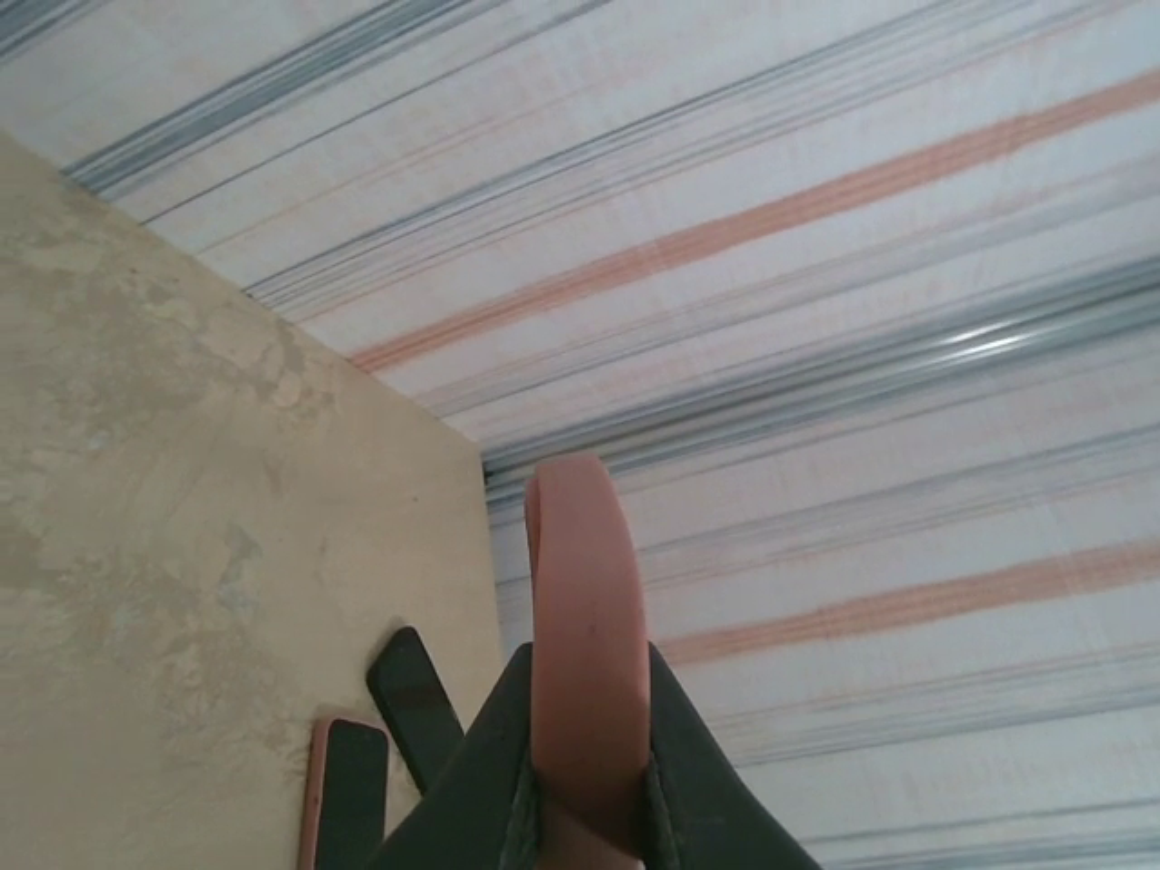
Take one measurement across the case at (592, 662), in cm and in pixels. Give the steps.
Real size ≈ 1.2 cm
Edge pixels: (531, 664), (649, 661)
Apparent size = √((649 − 531)² + (664 − 661)²) = 118 px
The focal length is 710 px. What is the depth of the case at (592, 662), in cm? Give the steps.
Distance = focal length × real size / apparent size = 710 × 1.2 / 118 = 7.2 cm
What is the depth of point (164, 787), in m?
0.362
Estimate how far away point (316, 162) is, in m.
0.432
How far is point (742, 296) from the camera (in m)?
0.644
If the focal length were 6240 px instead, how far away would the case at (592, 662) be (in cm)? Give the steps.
Distance = focal length × real size / apparent size = 6240 × 1.2 / 118 = 63.5 cm
